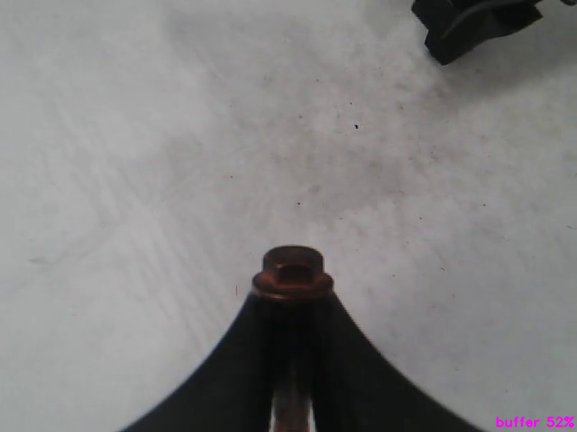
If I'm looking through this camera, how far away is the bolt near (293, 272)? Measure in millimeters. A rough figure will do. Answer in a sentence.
From where the picture was taken, the bolt near (293, 272) is about 104 millimetres away.
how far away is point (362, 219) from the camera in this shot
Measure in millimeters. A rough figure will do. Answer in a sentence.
The z-distance from the camera to point (362, 219) is 280 millimetres.
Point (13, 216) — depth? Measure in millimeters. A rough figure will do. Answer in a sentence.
The range from the camera to point (13, 216) is 274 millimetres.
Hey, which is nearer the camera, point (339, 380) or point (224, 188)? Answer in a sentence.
Depth-wise, of point (339, 380) and point (224, 188), the nearer is point (339, 380).
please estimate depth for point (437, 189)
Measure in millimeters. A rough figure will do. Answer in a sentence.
The camera is separated from point (437, 189) by 284 millimetres.
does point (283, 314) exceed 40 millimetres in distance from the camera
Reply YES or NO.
YES
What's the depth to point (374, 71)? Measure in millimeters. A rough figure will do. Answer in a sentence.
The z-distance from the camera to point (374, 71) is 295 millimetres.
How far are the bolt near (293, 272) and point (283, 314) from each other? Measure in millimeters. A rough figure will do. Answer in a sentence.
The distance from the bolt near (293, 272) to point (283, 314) is 10 millimetres.
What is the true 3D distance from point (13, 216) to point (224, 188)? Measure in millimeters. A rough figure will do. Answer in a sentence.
The real-world distance between point (13, 216) and point (224, 188) is approximately 128 millimetres.
